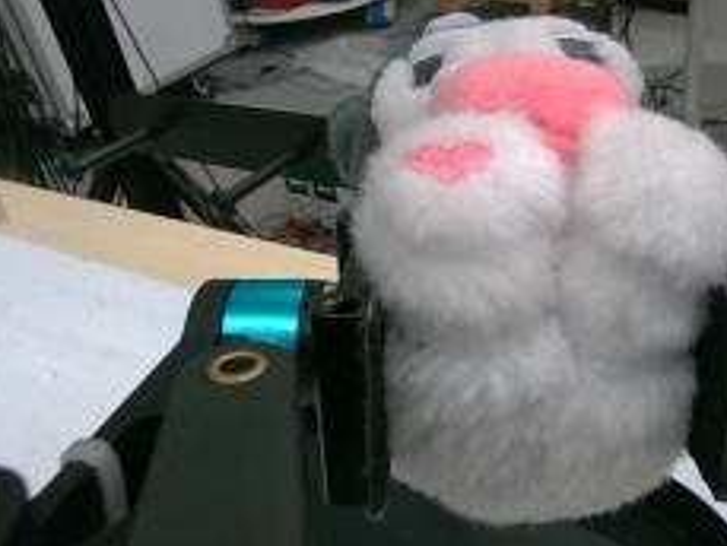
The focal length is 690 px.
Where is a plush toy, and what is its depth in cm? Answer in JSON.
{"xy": [538, 287], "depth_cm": 7.6}
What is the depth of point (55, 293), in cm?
48.3
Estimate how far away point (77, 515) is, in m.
0.062
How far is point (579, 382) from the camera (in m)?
0.078
